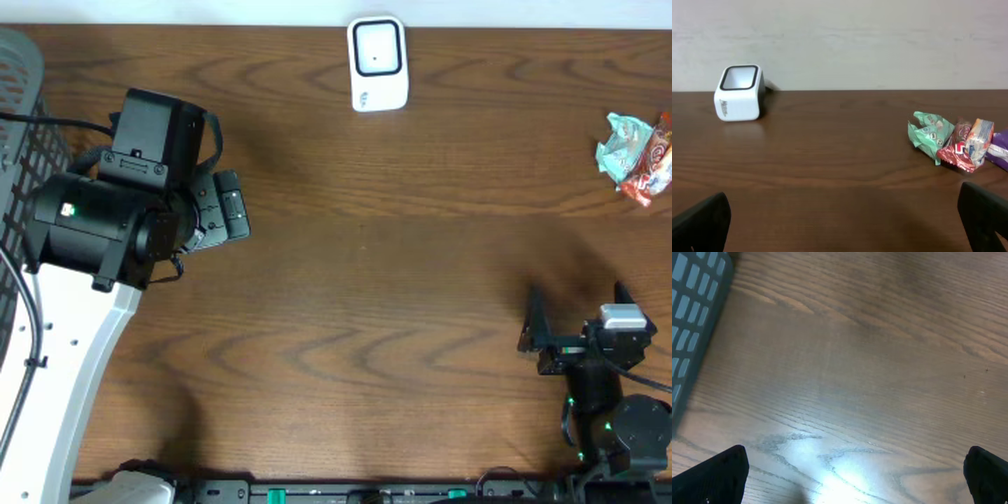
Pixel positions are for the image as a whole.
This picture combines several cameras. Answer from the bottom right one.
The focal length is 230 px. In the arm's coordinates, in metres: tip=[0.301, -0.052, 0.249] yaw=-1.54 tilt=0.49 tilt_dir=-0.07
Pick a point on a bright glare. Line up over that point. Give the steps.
Bright glare: pixel (833, 486)
Spot straight below the gripper: (845, 404)
Gap right in the image ≈ -0.017 m
Gap up in the image ≈ -0.132 m
Image right, in the arm's axes = (cos(yaw), sin(yaw)) = (cos(-1.54), sin(-1.54)) = (0.031, -1.000)
Image up, in the arm's axes = (-sin(yaw), cos(yaw)) = (1.000, 0.031)
Move = gap right × image right + gap up × image up = -0.017 × (0.031, -1.000) + (-0.132) × (1.000, 0.031) = (-0.133, 0.013) m
Goal = tip + move = (0.301, -0.052) + (-0.133, 0.013) = (0.168, -0.039) m
Length of the move = √((-0.133)² + 0.013²) = 0.134 m
Lined up before moving (within 0.02 m)? 0.134 ≥ 0.02, so no
